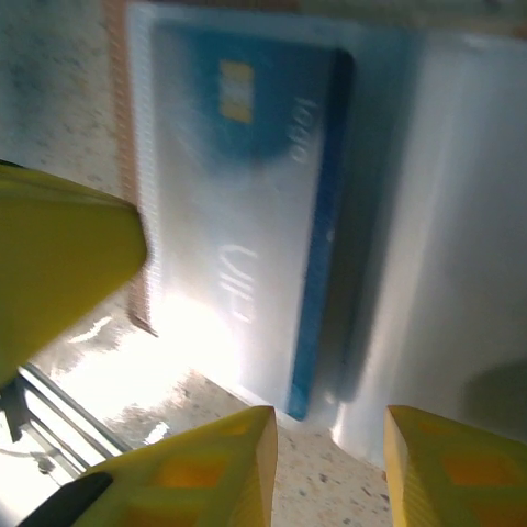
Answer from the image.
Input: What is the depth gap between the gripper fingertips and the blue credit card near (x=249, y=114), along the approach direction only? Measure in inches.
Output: 0.9 inches.
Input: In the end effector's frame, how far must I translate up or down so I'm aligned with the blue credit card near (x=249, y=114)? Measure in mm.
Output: Up: 62 millimetres.
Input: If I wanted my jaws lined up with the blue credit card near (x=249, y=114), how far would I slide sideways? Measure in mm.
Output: Left: 16 millimetres.
